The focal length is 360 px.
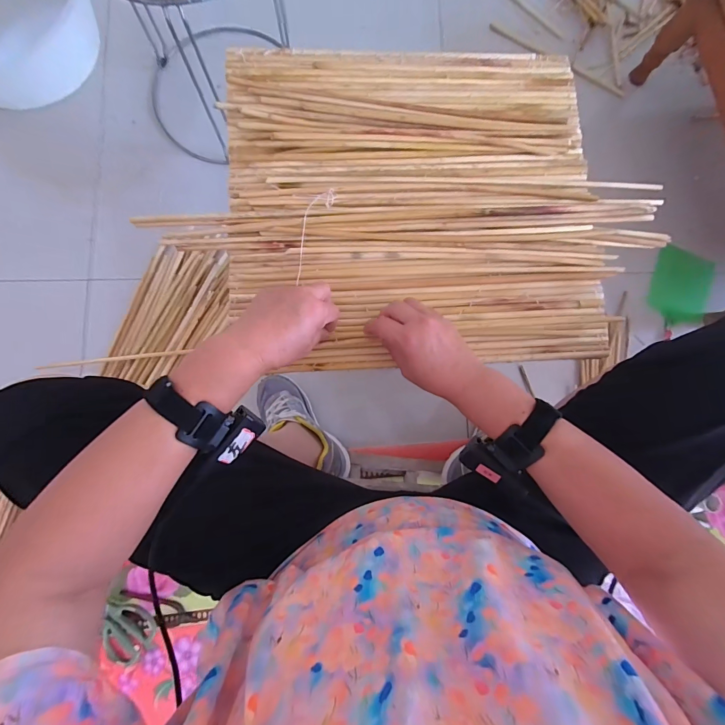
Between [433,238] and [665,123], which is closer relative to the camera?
[433,238]

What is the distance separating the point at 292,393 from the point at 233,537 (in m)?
0.30

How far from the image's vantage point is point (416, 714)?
0.17 meters

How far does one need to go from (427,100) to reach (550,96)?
17.6 cm

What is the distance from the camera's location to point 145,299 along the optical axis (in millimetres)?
761

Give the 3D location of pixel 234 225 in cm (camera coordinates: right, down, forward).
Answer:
(-16.3, -17.4, 45.6)

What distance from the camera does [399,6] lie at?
89.8 cm

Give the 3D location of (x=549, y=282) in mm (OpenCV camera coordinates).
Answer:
(241, -103, 459)

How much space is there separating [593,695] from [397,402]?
0.99m

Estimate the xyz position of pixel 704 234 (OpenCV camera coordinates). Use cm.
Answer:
(90.9, -34.1, 95.0)

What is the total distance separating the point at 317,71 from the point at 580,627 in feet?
2.14

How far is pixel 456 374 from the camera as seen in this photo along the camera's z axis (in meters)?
0.36

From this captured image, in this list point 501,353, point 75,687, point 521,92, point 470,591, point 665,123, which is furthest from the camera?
point 665,123

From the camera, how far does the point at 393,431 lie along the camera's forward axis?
1181 mm

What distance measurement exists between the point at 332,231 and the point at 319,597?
38.5 centimetres

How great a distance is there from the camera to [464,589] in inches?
9.95

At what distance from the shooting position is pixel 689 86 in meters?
0.88

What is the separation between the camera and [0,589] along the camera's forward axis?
22.0cm

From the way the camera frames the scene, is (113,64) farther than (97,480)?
Yes

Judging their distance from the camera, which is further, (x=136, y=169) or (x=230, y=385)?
(x=136, y=169)

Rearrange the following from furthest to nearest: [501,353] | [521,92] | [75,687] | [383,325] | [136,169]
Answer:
[136,169]
[521,92]
[501,353]
[383,325]
[75,687]

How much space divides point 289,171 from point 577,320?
1.367 feet

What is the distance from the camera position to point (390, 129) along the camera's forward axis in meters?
0.46
